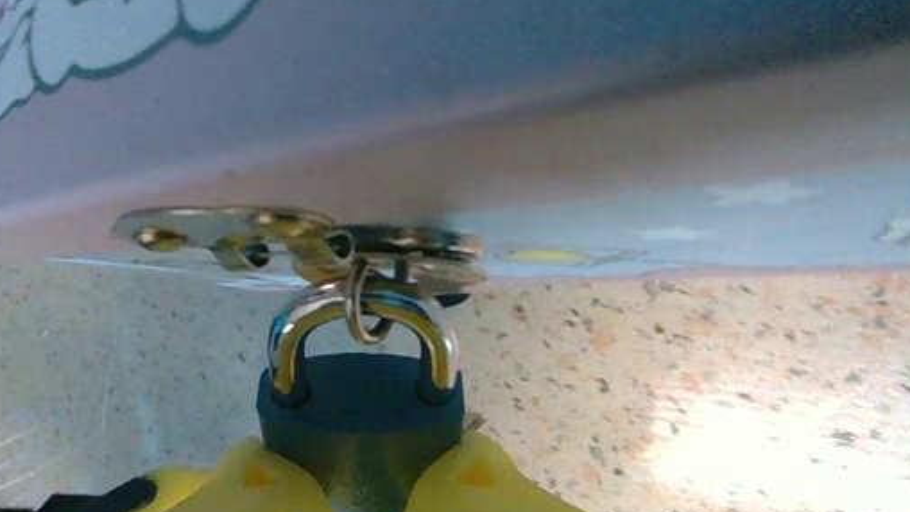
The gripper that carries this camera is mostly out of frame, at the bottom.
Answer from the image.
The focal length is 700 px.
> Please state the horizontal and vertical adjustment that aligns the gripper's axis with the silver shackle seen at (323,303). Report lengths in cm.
0.6 centimeters left, then 2.5 centimeters up
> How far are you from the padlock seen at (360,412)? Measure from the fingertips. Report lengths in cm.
1.2 centimeters
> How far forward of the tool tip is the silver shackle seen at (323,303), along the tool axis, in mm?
7 millimeters
